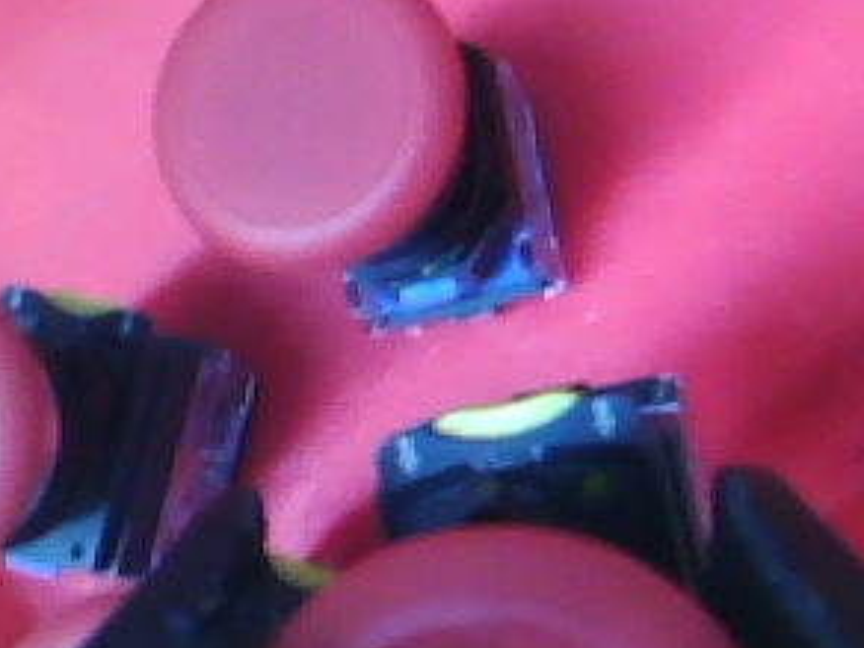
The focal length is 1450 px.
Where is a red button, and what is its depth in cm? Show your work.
Pixel: (315, 84)
Endpoints: (155, 108), (466, 108)
Span in pixels = 466 - 155 = 311 px
Actual span: about 3.8 cm
Depth = focal length * actual span / span in pixels = 1450 * 3.8 / 311 = 17.7 cm
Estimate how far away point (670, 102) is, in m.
0.237
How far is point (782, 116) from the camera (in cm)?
23.2
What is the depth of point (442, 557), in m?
0.090
